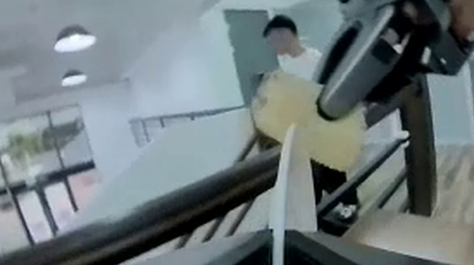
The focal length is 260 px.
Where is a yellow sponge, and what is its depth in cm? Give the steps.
Pixel: (283, 100)
Opposite edges: (257, 92), (362, 147)
Span in the image = √((362 − 257)² + (147 − 92)²) = 119 px
Real span ≈ 9.5 cm
Distance = focal length × real span / span in the image = 260 × 9.5 / 119 = 20.8 cm
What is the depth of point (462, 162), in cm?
239.6
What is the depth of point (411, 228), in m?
0.632
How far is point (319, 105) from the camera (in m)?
0.200
